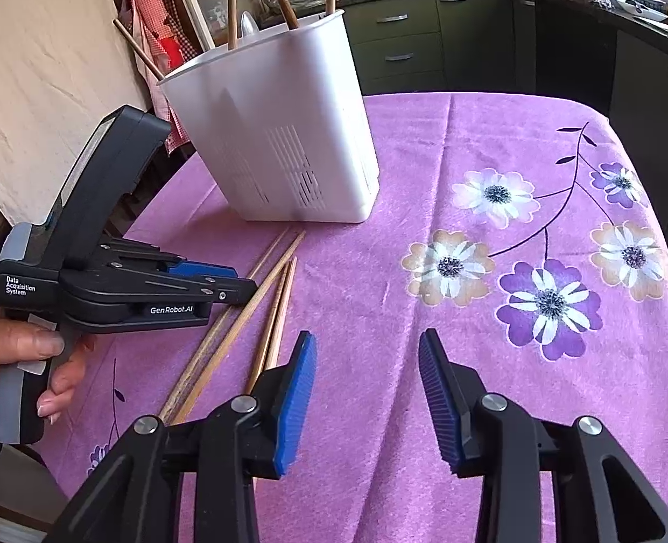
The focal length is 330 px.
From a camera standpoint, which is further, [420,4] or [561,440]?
[420,4]

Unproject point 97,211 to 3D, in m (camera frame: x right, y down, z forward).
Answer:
(-0.109, -0.026, 0.122)

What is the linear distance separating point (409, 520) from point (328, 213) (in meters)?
0.22

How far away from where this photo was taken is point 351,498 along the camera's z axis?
0.14m

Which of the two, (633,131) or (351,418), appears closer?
(351,418)

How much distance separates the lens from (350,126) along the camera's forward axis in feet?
0.67

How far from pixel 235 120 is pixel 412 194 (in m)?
0.15

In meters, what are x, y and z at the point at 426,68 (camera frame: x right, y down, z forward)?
(0.468, -1.072, 1.462)

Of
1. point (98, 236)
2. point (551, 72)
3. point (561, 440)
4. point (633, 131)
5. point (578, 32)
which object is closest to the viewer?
point (561, 440)

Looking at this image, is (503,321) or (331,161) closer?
(503,321)

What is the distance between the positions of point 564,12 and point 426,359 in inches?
52.54

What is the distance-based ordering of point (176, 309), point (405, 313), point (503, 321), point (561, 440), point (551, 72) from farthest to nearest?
point (551, 72)
point (405, 313)
point (503, 321)
point (176, 309)
point (561, 440)

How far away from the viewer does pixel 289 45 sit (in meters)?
0.15

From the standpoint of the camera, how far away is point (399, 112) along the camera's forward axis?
375 millimetres

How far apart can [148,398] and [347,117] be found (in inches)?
9.97

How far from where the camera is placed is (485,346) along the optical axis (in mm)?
174

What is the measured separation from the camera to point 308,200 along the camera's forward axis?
260 mm

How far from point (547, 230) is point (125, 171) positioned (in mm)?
267

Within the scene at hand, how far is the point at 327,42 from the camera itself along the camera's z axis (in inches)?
6.29

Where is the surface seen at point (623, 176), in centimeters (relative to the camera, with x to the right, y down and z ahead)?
(26.5, -8.7, 20.9)

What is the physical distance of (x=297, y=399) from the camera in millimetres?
89

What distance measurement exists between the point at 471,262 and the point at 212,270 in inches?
7.38

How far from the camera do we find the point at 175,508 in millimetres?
57
